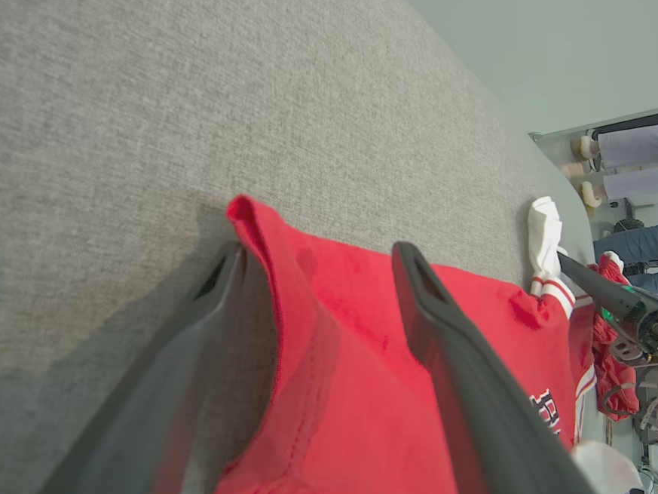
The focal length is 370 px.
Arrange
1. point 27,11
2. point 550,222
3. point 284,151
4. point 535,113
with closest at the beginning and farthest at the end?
point 27,11
point 284,151
point 550,222
point 535,113

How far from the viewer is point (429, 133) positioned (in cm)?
20.1

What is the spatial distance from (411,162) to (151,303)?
0.138 m

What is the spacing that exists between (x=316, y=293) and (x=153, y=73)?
0.082m

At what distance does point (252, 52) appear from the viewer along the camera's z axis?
0.119 m

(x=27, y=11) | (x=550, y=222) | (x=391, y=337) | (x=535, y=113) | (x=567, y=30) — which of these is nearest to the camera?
(x=27, y=11)

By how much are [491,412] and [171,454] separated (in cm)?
5.5

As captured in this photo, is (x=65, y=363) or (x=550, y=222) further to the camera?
(x=550, y=222)

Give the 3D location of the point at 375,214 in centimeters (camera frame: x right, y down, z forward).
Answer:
(2.0, -1.4, 15.8)

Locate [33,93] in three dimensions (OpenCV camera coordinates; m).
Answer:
(-0.064, -0.033, 0.074)

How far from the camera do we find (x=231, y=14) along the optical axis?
0.374 ft

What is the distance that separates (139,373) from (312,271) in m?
0.069

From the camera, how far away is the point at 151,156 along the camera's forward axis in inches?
3.62

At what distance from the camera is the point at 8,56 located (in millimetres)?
71

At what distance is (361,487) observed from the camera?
0.131 meters

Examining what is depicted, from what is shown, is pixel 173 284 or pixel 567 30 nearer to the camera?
pixel 173 284

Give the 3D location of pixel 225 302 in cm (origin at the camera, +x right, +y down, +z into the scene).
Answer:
(-2.3, 1.2, 8.3)

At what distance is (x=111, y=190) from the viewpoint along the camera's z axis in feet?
0.277

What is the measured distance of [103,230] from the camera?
8.3cm

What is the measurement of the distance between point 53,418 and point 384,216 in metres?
0.130

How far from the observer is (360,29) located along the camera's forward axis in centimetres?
16.7

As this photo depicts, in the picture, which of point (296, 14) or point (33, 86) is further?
point (296, 14)
